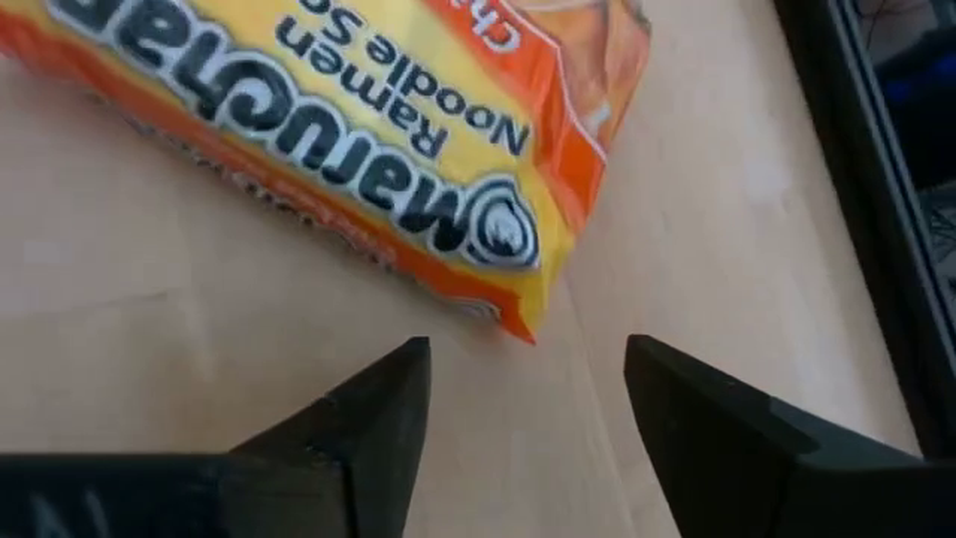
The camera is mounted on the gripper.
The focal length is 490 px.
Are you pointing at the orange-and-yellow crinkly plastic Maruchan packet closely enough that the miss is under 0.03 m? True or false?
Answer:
False
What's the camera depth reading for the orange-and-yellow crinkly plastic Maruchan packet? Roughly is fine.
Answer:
0.10 m
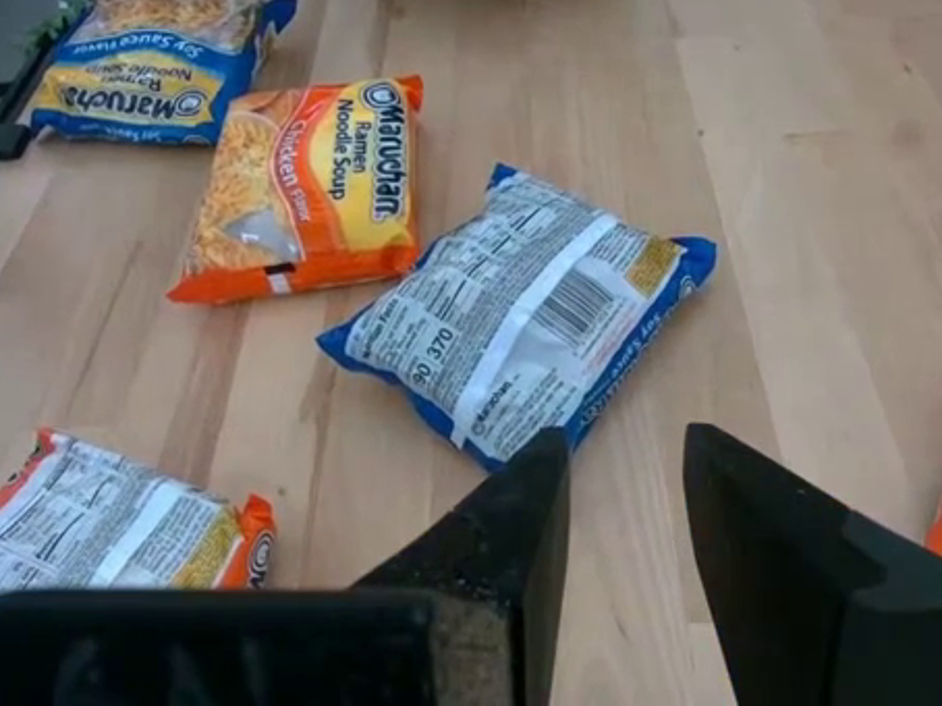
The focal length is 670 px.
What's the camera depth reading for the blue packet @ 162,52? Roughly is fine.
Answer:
0.39 m
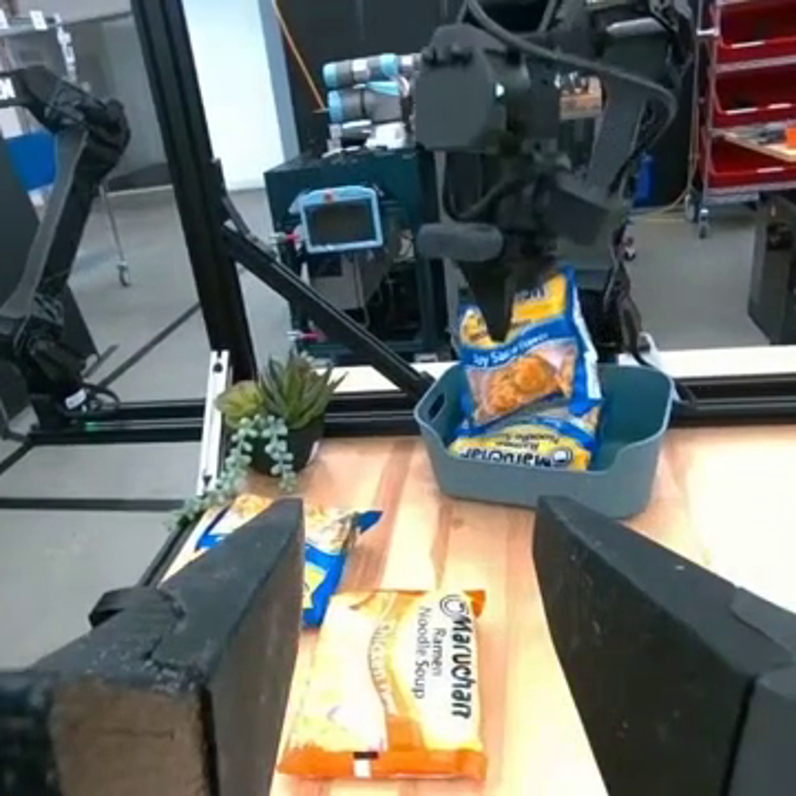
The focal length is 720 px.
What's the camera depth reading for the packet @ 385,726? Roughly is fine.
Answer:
0.39 m
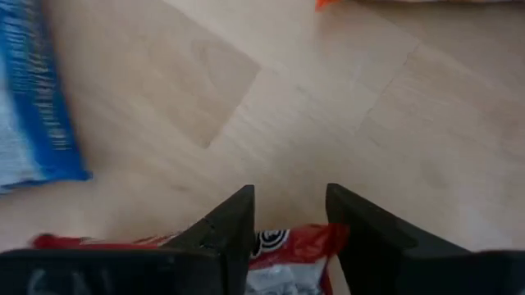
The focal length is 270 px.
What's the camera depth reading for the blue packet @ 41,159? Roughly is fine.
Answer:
0.12 m
